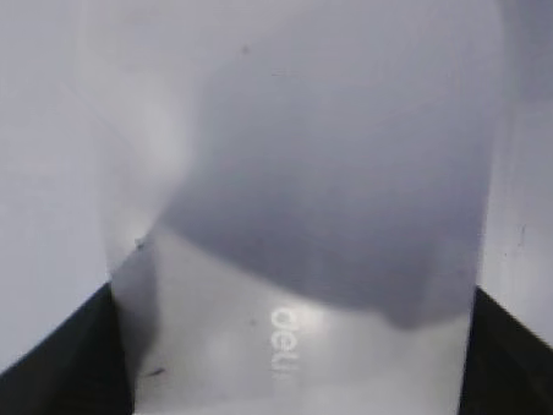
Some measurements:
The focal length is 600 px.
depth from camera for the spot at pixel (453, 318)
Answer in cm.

Roughly 10.3 centimetres.

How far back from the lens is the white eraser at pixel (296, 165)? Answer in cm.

Roughly 9.2 centimetres.

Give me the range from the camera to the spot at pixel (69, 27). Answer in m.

Roughly 0.200 metres.

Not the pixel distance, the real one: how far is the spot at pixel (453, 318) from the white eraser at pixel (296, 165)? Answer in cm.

Roughly 3.9 centimetres.

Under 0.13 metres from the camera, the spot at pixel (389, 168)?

Yes.

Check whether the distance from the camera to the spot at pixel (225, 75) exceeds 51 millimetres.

Yes.

